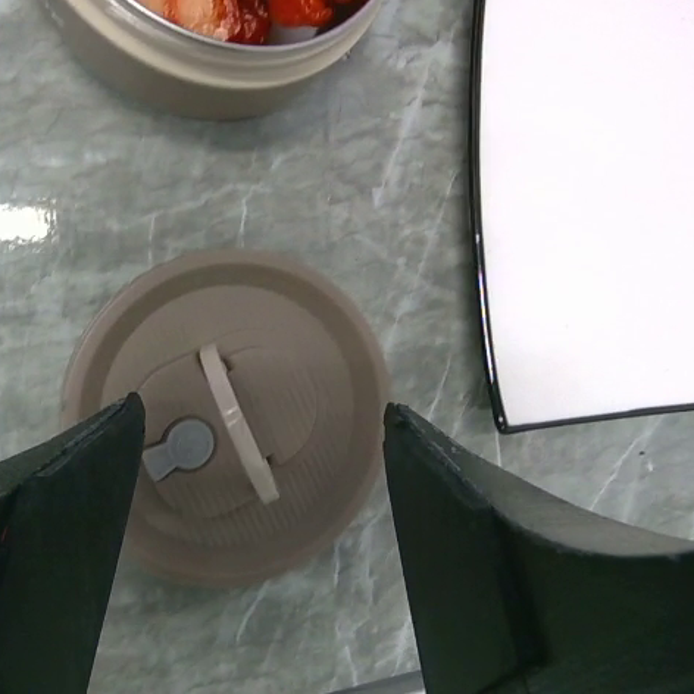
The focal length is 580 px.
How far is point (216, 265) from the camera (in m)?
0.192
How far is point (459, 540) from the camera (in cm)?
8.5
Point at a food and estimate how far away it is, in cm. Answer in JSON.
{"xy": [222, 13], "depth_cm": 16.8}
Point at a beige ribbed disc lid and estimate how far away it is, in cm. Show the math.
Pixel: (252, 362)
Endpoints: (159, 266), (311, 555)
Span in pixels = √((311 − 159)² + (555 − 266)²) = 327 px
True span ≈ 11.4 cm
Depth = focal length × true span / span in pixels = 580 × 11.4 / 327 = 20.2 cm
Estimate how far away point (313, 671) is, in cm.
22.7
